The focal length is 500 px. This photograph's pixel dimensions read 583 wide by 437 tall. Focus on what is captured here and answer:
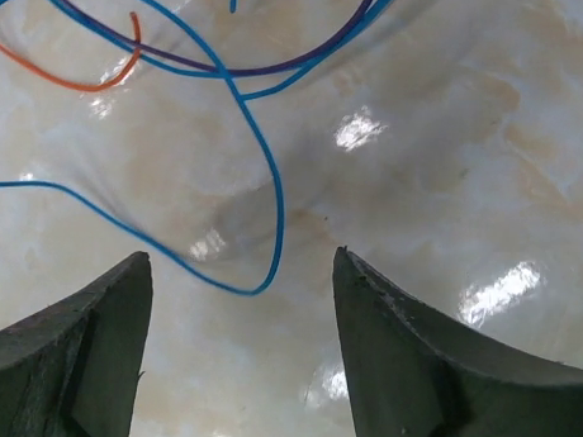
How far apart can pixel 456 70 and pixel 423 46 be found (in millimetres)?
12

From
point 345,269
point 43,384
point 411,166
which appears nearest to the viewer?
point 43,384

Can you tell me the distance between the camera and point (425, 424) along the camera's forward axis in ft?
0.25

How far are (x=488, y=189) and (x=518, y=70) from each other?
35mm

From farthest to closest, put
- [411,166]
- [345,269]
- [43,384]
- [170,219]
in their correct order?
[170,219]
[411,166]
[345,269]
[43,384]

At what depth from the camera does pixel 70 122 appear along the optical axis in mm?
180

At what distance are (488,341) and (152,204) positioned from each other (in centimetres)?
12.7

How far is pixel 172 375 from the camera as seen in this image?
0.632 feet

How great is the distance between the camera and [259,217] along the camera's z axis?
0.17 meters

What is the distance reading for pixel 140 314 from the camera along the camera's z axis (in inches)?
5.02

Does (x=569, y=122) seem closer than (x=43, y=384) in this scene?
No

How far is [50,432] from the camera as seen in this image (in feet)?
0.23

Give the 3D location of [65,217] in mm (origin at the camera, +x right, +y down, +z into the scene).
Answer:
(-89, 0, 189)

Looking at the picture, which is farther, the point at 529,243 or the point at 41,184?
the point at 41,184

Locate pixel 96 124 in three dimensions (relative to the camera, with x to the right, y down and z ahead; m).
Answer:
(-0.072, -0.035, 0.178)

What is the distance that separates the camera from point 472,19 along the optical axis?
5.67 inches

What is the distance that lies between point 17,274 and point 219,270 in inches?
3.61

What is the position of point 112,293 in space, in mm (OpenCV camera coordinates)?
(-39, 16, 106)

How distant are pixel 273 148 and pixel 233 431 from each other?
0.358ft

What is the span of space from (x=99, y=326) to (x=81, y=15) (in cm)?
12.8

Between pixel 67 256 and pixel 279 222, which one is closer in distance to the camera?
pixel 279 222

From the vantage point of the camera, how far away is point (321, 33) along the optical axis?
0.505 feet

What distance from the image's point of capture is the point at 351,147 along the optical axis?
0.523 feet
